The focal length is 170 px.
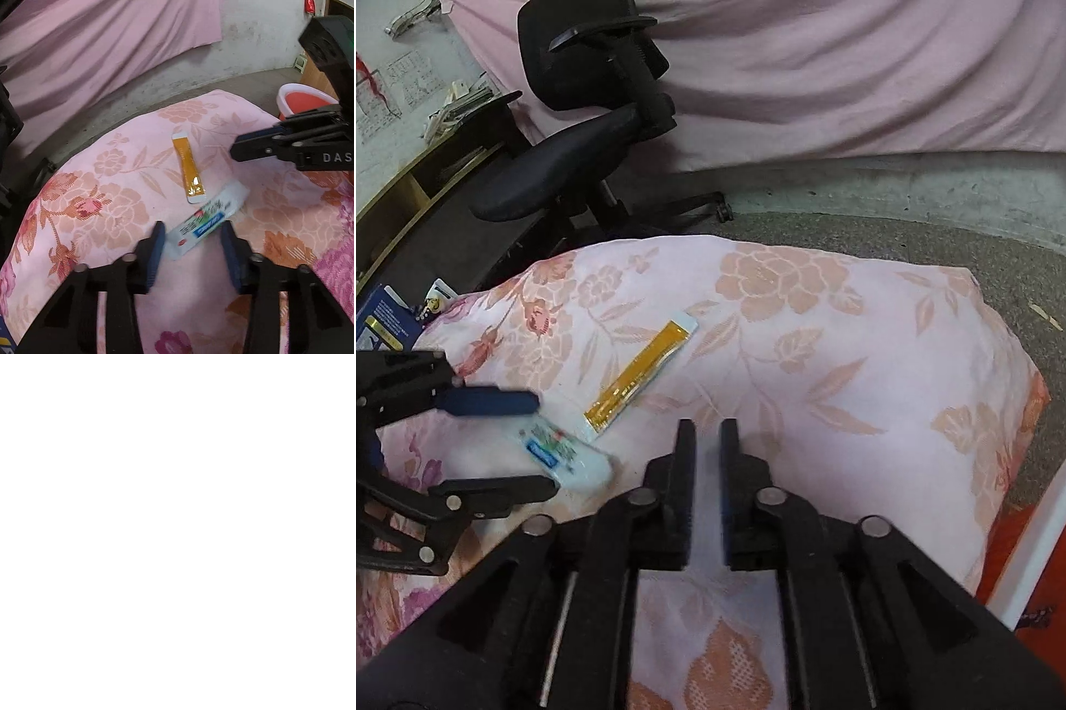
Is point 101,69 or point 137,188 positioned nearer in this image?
point 137,188

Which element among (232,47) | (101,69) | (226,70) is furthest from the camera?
(226,70)

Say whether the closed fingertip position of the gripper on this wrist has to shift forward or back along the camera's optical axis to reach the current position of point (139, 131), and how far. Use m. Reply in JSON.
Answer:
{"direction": "forward", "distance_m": 0.020}

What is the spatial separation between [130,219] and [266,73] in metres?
2.033

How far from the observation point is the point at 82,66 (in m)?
0.531

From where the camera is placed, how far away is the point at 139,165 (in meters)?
0.126

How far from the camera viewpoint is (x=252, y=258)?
66 mm

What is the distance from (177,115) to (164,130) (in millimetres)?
25

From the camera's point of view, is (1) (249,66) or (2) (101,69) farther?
(1) (249,66)

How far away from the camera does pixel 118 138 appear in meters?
0.145

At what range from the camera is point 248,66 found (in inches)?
48.50

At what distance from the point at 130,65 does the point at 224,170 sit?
83.6cm

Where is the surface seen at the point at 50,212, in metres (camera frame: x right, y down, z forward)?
(-0.101, 0.027, 0.102)

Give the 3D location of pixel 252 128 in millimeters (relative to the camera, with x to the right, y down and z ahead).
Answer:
(72, -48, 146)

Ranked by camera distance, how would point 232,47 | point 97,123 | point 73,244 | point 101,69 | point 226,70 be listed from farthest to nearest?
point 226,70 → point 232,47 → point 97,123 → point 101,69 → point 73,244

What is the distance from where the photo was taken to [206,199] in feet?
0.350

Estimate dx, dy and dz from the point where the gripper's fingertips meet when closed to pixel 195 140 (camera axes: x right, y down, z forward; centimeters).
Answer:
(0.5, -7.1, 0.9)

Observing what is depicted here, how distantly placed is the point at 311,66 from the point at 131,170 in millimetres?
870

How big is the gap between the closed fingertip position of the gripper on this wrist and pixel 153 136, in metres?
0.083

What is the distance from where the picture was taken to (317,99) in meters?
0.267

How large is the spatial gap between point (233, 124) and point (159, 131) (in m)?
0.071

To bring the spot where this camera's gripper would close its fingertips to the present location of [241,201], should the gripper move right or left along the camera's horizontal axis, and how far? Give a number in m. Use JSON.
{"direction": "right", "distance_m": 0.032}

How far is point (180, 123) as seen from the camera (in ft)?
0.494

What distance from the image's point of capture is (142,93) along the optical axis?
90.6 centimetres

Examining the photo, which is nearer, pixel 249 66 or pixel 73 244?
pixel 73 244

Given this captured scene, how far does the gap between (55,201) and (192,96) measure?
112.4cm

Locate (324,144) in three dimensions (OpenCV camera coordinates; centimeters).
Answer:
(8.8, -2.2, 7.0)
